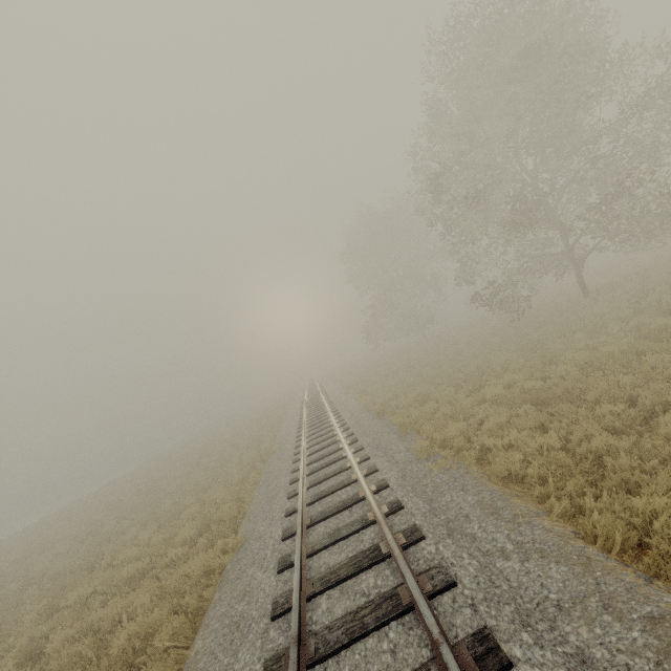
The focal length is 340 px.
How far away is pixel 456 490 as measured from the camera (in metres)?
6.26

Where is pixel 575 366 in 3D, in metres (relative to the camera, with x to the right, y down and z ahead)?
(7.49, 0.97, 10.48)

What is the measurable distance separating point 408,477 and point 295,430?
12247 millimetres

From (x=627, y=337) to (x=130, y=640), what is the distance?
15.5 m

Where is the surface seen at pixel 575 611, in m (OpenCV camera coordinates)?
(2.34, 2.70, 3.28)

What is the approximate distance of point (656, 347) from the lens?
337 inches

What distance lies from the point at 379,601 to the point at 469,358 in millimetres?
16112

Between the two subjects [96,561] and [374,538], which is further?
[96,561]

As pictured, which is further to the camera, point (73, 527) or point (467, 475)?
point (73, 527)

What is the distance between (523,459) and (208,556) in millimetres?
7401

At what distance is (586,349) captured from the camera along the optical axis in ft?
37.4

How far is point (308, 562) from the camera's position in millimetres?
5797

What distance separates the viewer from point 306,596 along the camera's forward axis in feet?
16.0

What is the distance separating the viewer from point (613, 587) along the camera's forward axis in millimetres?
3357

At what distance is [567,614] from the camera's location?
10.8 feet

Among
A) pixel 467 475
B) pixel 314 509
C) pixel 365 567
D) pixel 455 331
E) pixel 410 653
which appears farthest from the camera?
pixel 455 331

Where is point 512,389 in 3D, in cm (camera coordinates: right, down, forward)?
(564, 172, 1071)

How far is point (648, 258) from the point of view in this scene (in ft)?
82.4

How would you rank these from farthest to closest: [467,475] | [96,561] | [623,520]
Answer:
[96,561], [467,475], [623,520]

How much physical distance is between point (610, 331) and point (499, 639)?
12.5 metres

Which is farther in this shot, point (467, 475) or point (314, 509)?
point (314, 509)

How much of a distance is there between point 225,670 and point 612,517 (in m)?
5.39

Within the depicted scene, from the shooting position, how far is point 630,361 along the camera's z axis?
29.1ft
